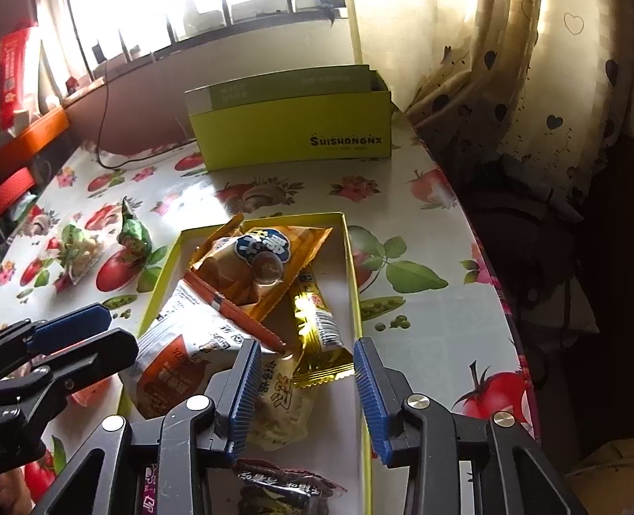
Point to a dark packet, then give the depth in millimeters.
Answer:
(283,508), 101 millimeters

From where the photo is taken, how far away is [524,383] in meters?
0.151

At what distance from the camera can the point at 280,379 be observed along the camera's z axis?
0.159 metres

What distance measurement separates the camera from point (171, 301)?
0.535 feet

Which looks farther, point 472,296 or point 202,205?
point 202,205

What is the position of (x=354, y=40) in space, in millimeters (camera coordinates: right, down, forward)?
(70, -385, 410)

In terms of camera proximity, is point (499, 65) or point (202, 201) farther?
point (499, 65)

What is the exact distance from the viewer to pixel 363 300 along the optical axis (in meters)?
0.224

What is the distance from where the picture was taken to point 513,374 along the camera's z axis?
0.518 feet

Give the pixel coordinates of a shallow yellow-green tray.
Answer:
(352,280)

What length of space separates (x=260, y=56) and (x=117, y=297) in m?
0.561

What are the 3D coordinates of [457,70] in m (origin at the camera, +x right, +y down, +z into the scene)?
(0.274, -0.365, 0.436)

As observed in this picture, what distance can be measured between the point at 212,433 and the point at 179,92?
29.10 inches

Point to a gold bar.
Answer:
(314, 323)

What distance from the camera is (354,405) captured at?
165 mm

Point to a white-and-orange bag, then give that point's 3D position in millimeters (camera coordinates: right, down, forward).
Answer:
(173, 356), at (-73, 50, 131)

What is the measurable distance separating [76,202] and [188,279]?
0.512 m

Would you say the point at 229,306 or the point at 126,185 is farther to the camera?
the point at 126,185

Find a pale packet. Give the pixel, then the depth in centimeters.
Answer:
[281,403], 15.0 centimeters

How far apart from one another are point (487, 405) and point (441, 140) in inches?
23.64

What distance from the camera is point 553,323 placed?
438mm

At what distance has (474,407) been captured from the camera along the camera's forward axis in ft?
0.498

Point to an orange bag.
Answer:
(259, 256)
